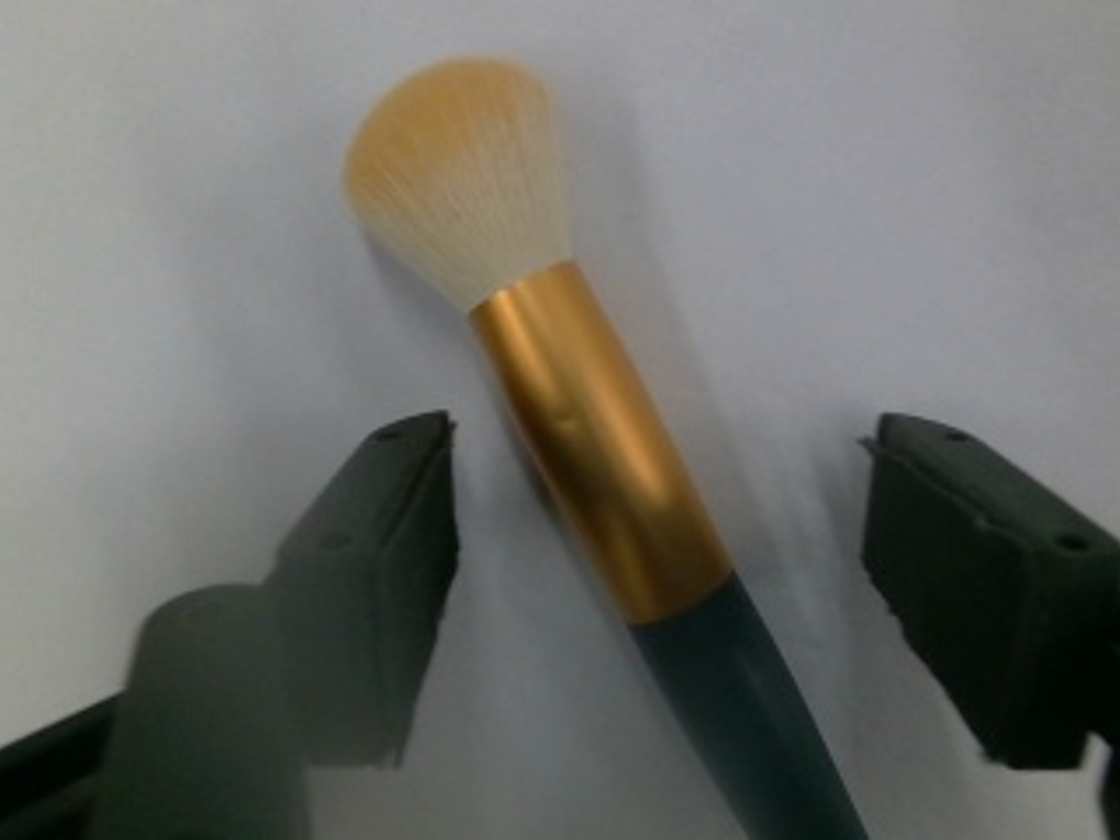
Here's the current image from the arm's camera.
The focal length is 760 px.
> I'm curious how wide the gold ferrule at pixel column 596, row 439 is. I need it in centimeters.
1.7 cm.
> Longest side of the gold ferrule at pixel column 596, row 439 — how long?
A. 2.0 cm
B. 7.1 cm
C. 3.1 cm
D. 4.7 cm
D. 4.7 cm
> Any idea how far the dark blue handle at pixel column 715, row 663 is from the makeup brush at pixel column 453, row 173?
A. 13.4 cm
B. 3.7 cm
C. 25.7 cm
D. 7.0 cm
D. 7.0 cm
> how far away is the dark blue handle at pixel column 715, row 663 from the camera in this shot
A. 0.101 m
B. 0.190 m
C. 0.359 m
A. 0.101 m
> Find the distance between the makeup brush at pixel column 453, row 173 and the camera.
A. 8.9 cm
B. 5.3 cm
A. 8.9 cm
